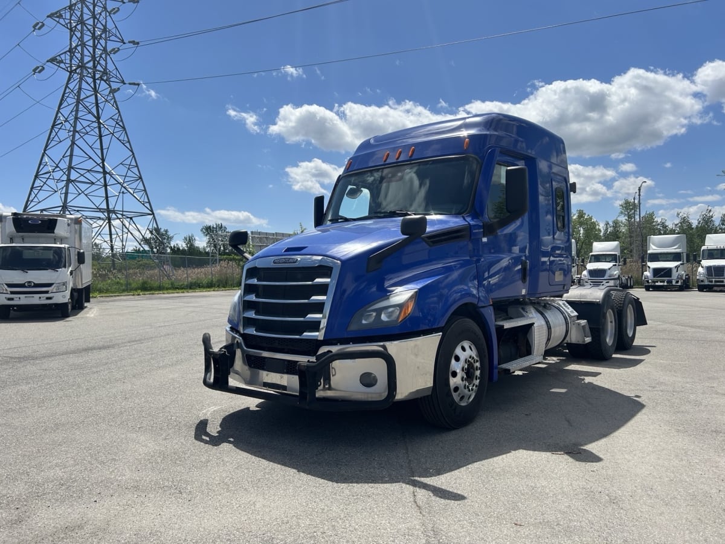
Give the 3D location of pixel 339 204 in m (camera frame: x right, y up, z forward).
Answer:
(-0.27, 0.82, 6.40)

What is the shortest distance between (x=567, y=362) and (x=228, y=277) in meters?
32.4

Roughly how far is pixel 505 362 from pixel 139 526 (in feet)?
13.9

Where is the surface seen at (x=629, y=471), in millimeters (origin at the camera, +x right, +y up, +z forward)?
(1985, -1486, 3936)

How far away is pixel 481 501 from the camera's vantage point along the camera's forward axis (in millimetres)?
3412

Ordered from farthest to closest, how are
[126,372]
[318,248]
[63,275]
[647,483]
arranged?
[63,275] > [126,372] > [318,248] > [647,483]

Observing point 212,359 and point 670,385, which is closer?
point 212,359

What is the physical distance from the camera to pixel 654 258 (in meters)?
36.5

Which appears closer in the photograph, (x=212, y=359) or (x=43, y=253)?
(x=212, y=359)

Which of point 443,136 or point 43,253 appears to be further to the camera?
point 43,253

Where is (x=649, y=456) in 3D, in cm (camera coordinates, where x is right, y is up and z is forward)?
(232, -149, 427)

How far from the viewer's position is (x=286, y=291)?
15.3 ft

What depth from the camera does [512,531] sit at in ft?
9.94

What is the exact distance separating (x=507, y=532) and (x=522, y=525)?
135 millimetres

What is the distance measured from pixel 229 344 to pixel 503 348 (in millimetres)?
3161

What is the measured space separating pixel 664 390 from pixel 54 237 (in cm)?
1765

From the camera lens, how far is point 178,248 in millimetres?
56188

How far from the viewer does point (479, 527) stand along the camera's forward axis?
10.1 ft

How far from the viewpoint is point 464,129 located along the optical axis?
592cm

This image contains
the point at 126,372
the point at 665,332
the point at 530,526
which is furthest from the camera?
the point at 665,332

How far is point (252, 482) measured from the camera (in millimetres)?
3750

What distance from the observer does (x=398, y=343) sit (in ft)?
14.1

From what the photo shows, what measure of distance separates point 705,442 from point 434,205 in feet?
10.7
